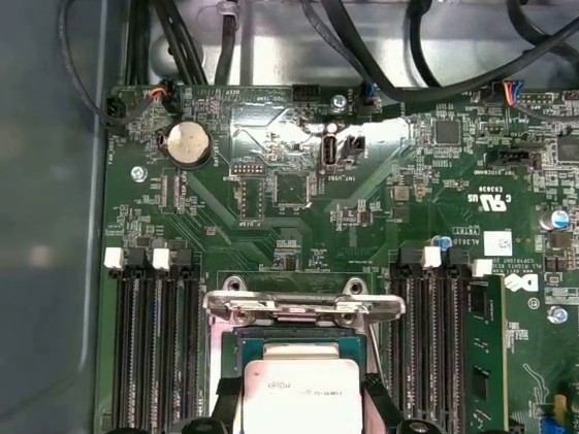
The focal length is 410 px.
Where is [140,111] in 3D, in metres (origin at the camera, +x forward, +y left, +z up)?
(0.178, 0.065, 0.046)

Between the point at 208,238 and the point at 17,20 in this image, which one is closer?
the point at 17,20

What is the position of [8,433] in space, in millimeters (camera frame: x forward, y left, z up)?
(128, 91, -71)

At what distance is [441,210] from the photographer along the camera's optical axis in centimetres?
19.4

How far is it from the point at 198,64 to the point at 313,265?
0.119 metres

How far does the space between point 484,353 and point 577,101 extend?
0.131 metres

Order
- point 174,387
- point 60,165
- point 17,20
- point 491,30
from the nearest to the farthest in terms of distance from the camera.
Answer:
point 17,20 < point 60,165 < point 174,387 < point 491,30

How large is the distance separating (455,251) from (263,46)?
140mm

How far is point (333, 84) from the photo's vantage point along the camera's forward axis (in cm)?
21.4

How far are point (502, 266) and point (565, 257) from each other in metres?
0.030

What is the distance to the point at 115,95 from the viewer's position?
7.68 inches

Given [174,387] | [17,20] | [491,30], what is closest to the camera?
[17,20]

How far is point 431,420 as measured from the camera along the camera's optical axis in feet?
0.592

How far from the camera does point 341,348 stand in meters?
0.156

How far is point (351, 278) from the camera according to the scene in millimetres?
189

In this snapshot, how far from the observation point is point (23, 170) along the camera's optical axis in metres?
0.135

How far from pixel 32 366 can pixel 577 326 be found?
229 mm

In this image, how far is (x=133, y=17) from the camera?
217 mm

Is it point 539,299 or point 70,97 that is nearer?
point 70,97

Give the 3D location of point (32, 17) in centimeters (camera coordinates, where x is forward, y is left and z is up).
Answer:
(14.0, 8.9, 6.9)

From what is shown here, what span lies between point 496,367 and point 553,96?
0.134m

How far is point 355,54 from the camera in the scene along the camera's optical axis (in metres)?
0.158
